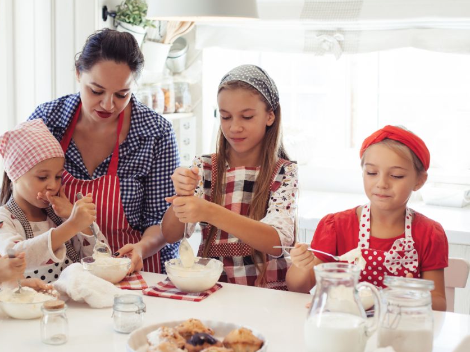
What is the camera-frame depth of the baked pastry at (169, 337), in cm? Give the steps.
Edge pixels: (147, 337), (184, 339)
Actual span across the line of sight ≈ 7.0 cm
Apparent span = √((184 - 147)² + (339 - 337)²) = 37 px
Focal length ≈ 630 px
Distance = focal length · actual span / apparent span = 630 · 7.0 / 37 = 119.2 cm
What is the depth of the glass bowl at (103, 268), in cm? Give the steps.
Edge pixels: (81, 262), (131, 265)
Actual span across the line of sight ≈ 13.1 cm
Apparent span = √((131 - 81)² + (265 - 262)²) = 50 px
Distance = focal length · actual span / apparent span = 630 · 13.1 / 50 = 165.1 cm
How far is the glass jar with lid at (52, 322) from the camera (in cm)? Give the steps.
Edge pixels: (53, 300), (55, 345)
Actual span across the line of sight ≈ 9.1 cm
Apparent span = √((55 - 53)² + (345 - 300)²) = 45 px
Distance = focal length · actual span / apparent span = 630 · 9.1 / 45 = 127.4 cm
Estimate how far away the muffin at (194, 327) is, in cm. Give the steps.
Edge pixels: (177, 333), (208, 327)
Actual span across the line of sight ≈ 6.0 cm
Apparent span = √((208 - 177)² + (333 - 327)²) = 32 px
Distance = focal length · actual span / apparent span = 630 · 6.0 / 32 = 118.1 cm
